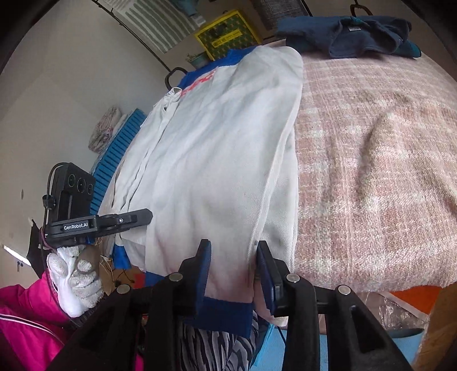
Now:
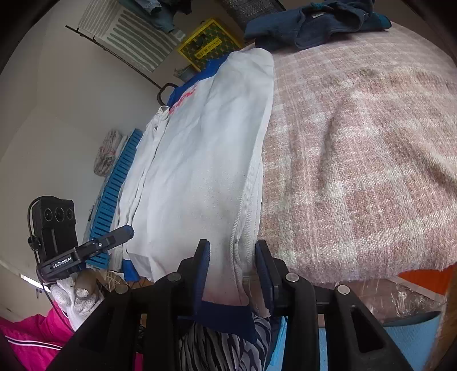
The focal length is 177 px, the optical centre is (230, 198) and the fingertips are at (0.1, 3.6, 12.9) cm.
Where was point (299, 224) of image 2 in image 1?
[337, 233]
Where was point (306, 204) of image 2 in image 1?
[344, 214]
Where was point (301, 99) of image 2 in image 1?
[336, 107]
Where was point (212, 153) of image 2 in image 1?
[230, 144]
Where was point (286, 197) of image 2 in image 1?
[324, 204]
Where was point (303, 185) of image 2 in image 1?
[342, 194]
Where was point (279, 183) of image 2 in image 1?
[316, 188]
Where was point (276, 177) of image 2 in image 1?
[313, 181]
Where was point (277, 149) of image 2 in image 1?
[313, 153]
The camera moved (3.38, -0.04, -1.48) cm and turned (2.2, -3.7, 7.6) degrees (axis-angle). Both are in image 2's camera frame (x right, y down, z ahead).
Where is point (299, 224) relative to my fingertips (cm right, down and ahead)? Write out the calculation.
Match in image 1: (337, 233)
Lens distortion: too large to triangulate
Estimated depth ≈ 11.0 cm
Right of the camera ≈ 4.6 cm
Down from the camera ≈ 1.7 cm
From the fingertips = (right, down, depth) − fingertips = (4.6, 1.7, 11.0) − (0.1, 3.6, 12.9) = (4.5, -1.9, -1.9) cm
Would closing now pinch that exact spot? no
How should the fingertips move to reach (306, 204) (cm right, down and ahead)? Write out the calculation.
Match in image 1: (344, 214)
Lens distortion: too large to triangulate
Estimated depth ≈ 11.1 cm
Right of the camera ≈ 5.1 cm
Down from the camera ≈ 0.4 cm
From the fingertips = (right, down, depth) − fingertips = (5.1, 0.4, 11.1) − (0.1, 3.6, 12.9) = (5.0, -3.2, -1.8) cm
Would closing now pinch that exact spot? no
